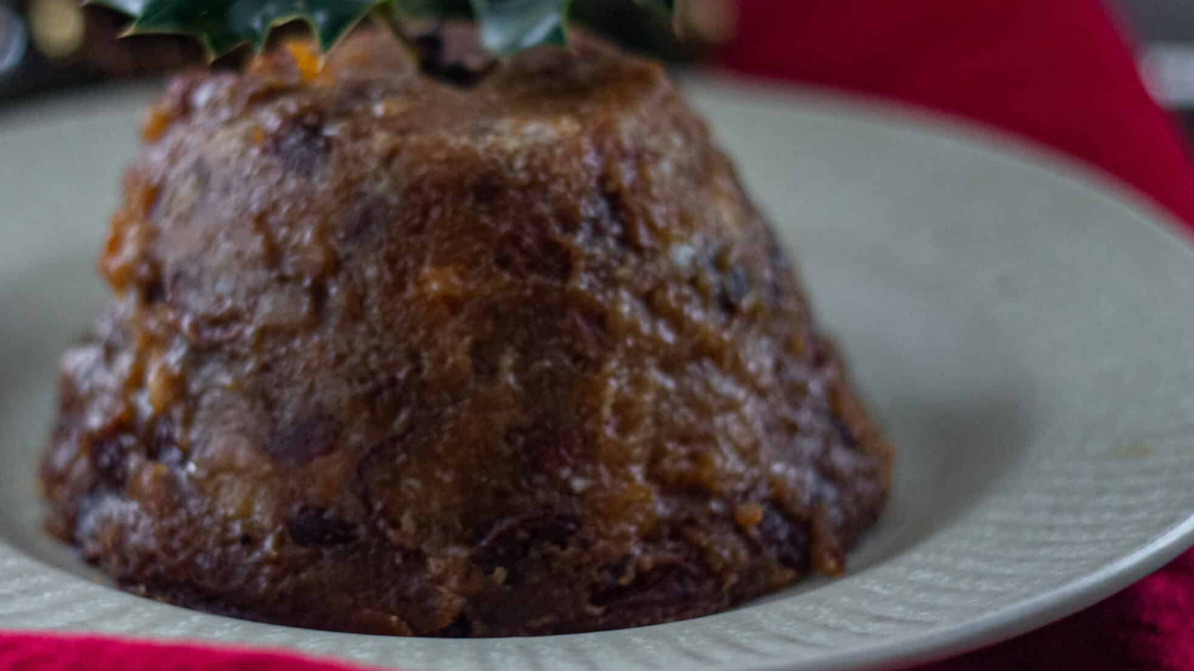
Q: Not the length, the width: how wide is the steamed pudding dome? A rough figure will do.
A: 11 cm
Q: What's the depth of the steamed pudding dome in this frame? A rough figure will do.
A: 38 cm
